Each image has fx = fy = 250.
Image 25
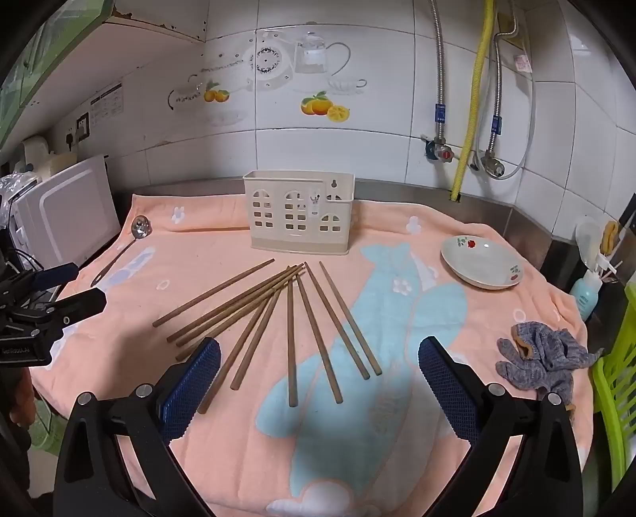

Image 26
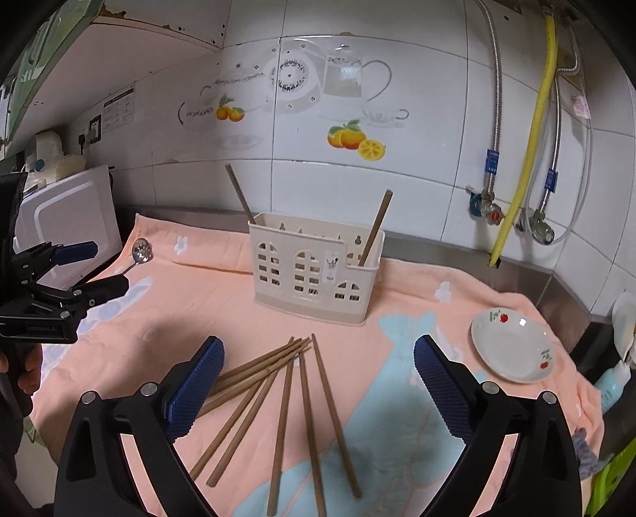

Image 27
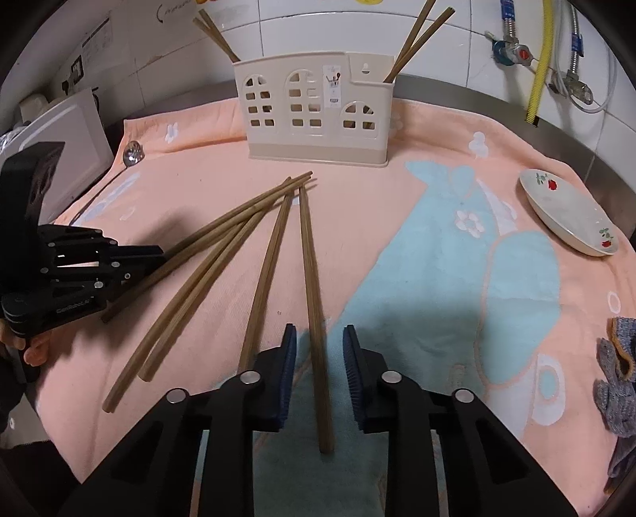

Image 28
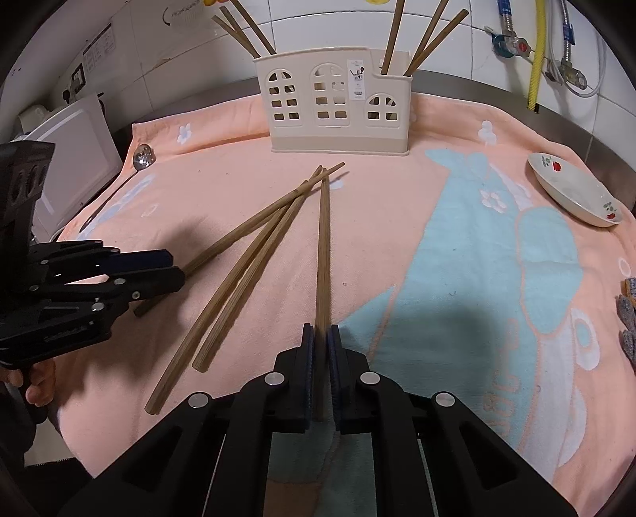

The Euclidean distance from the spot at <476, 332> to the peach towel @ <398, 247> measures 8cm.
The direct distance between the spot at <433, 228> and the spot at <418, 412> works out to 15cm.
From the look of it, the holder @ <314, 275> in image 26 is 35cm from the camera.
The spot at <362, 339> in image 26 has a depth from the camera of 36cm.
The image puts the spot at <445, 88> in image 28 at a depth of 26cm.
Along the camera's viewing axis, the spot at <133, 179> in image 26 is 49cm out.
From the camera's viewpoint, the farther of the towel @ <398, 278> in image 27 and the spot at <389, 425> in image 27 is the towel @ <398, 278> in image 27.
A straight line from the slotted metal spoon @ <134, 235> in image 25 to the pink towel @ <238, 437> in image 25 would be 58cm long.
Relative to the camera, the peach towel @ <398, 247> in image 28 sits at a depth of 17cm.
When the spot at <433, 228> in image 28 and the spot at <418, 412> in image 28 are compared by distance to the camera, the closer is the spot at <418, 412> in image 28.
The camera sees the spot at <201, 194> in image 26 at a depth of 47cm.
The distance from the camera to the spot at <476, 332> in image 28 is 12cm.
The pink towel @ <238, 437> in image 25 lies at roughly 18cm from the camera.
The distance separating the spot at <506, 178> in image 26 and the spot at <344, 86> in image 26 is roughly 33cm.
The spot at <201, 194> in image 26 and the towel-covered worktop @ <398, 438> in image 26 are 55cm apart.
